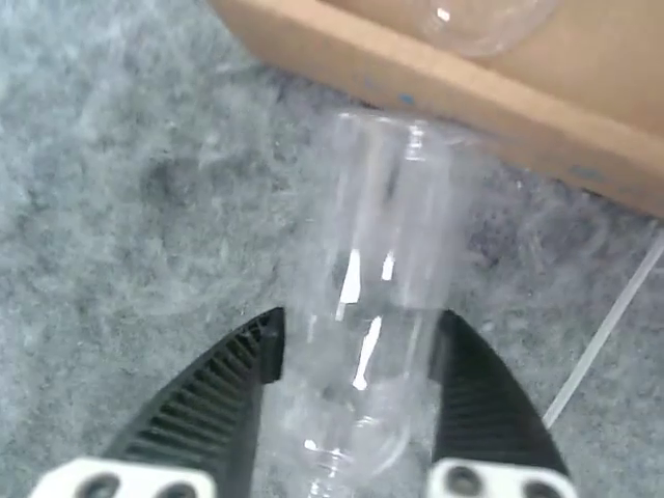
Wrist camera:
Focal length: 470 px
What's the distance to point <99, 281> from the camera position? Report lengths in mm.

About 153 mm from the camera.

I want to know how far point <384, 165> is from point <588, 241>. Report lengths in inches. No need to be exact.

roughly 3 in

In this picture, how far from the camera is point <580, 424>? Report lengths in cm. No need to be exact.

About 14 cm.

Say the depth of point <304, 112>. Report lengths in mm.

Depth: 145 mm.

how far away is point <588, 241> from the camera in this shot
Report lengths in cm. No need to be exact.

Roughly 14 cm.

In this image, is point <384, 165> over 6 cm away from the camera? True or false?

True.

